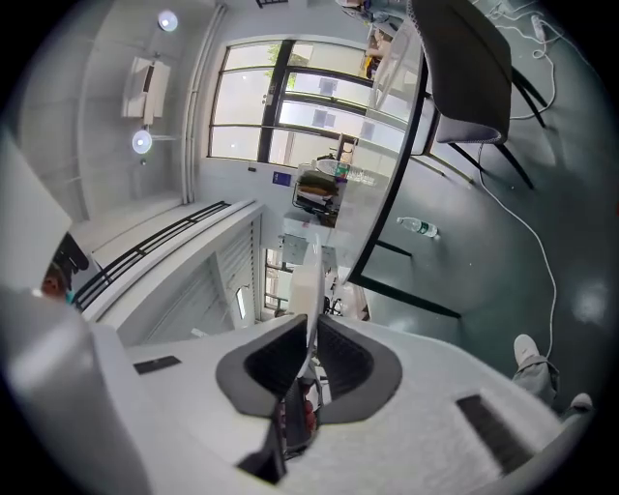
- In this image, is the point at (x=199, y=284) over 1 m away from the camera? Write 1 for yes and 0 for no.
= 1
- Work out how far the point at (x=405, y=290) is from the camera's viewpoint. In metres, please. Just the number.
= 1.15
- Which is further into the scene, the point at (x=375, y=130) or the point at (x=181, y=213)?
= point at (x=181, y=213)
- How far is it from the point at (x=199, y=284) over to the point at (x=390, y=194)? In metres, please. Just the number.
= 3.30
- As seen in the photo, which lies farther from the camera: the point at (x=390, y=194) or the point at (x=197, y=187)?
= point at (x=197, y=187)
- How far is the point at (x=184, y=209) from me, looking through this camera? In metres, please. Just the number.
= 3.31
